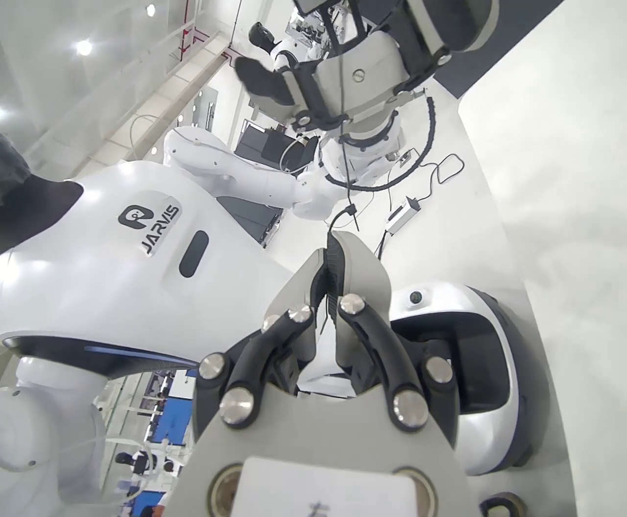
Operator: Estimate the camera's range to the spot at (186, 103).
[A] 5.16 metres [B] 11.32 metres
Robot: A
Operator: Where along the depth axis is the spot at (226, 15), counting from the camera?
[A] 5.04 metres [B] 2.46 metres [C] 10.31 metres [D] 1.20 metres
Robot: A
Operator: Check which of the spot at (328, 121) and the spot at (282, 296) is farther from the camera.
[A] the spot at (282, 296) [B] the spot at (328, 121)
Robot: B
Operator: I want to know how far the spot at (161, 422) is from the camera.
[A] 2.25 metres [B] 1.20 metres [C] 0.64 metres [D] 4.21 metres
Robot: D
Operator: the camera and the spot at (141, 391) more than 3 metres apart?
[A] No [B] Yes
Robot: B
Operator: What's the z-distance of the spot at (106, 349) from the camera?
[A] 0.14 metres [B] 0.24 metres
Robot: B
Operator: The spot at (226, 15) to the spot at (186, 103), how far?
[A] 2.26 metres [B] 1.41 metres
Robot: A
